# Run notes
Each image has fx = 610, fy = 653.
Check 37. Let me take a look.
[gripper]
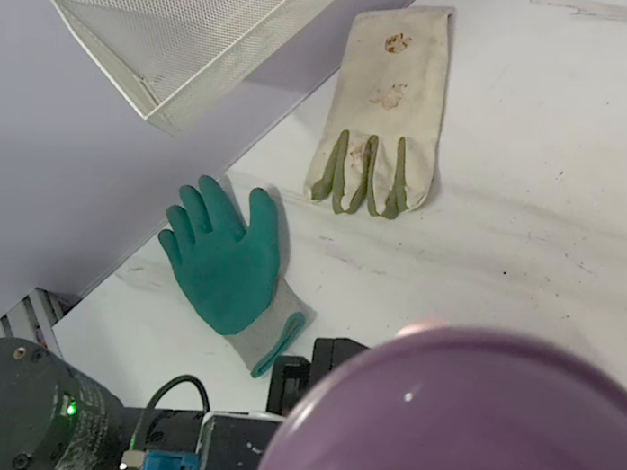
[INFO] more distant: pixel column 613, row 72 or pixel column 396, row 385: pixel column 613, row 72
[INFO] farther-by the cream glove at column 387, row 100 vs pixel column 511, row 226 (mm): 124
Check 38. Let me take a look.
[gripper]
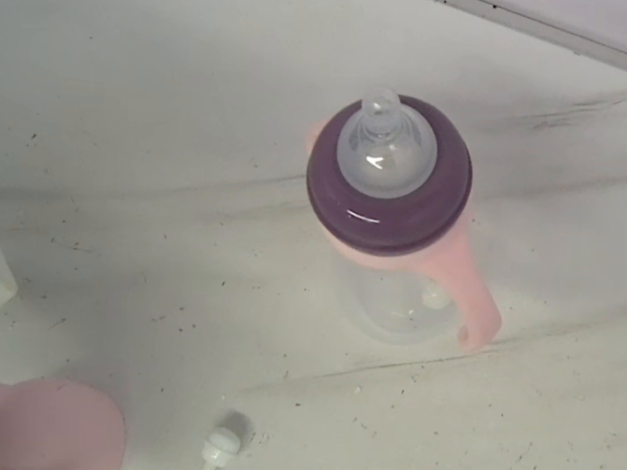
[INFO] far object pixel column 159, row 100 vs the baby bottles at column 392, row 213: pixel column 159, row 100
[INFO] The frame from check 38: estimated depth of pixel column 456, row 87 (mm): 424
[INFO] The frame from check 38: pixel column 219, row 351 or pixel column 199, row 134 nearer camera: pixel column 219, row 351
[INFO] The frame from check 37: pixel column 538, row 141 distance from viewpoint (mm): 551
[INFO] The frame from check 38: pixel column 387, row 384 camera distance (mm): 350
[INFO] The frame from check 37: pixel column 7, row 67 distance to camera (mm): 610
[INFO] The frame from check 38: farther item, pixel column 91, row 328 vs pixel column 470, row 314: pixel column 91, row 328
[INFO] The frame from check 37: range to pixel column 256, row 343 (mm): 603
